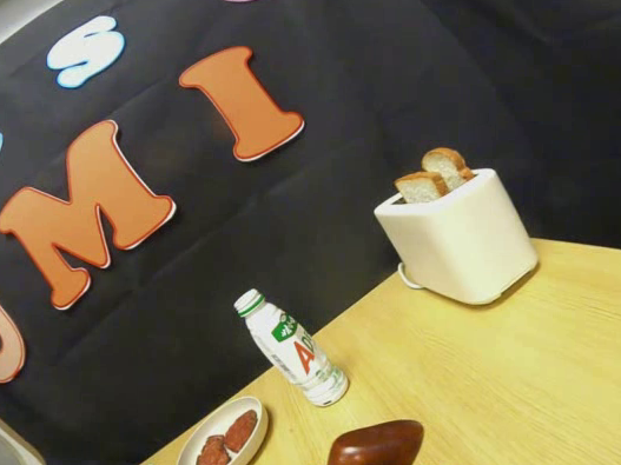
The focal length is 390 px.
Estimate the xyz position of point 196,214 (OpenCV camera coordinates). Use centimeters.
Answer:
(-23.4, -4.8, 75.3)

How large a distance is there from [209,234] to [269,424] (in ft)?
1.43

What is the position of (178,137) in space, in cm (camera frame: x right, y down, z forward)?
(-27.9, -23.7, 74.2)

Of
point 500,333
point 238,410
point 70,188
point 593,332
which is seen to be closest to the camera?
point 593,332

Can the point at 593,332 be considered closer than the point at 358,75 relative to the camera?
Yes

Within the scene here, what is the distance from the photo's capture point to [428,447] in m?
0.27

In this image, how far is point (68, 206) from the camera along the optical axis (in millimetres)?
703

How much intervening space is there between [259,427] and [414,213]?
385mm

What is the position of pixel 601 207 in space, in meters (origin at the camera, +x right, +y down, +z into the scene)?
(0.638, -0.103, 0.666)

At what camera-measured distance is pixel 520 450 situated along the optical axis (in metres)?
0.21

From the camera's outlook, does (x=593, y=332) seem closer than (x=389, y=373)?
Yes

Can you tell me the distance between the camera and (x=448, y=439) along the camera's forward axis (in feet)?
0.88

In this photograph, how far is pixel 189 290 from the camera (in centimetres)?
75.4

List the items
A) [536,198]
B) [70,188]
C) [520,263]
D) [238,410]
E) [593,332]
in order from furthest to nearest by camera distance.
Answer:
[536,198], [70,188], [238,410], [520,263], [593,332]

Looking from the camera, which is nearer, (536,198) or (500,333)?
(500,333)

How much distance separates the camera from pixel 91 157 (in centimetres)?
70.8

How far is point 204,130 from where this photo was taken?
0.75 meters

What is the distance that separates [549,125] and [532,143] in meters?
0.12

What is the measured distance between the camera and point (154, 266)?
742 mm

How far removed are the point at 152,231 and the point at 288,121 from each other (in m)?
0.37

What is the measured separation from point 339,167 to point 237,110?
263 mm

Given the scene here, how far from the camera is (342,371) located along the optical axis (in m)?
0.51

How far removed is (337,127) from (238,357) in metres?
0.60
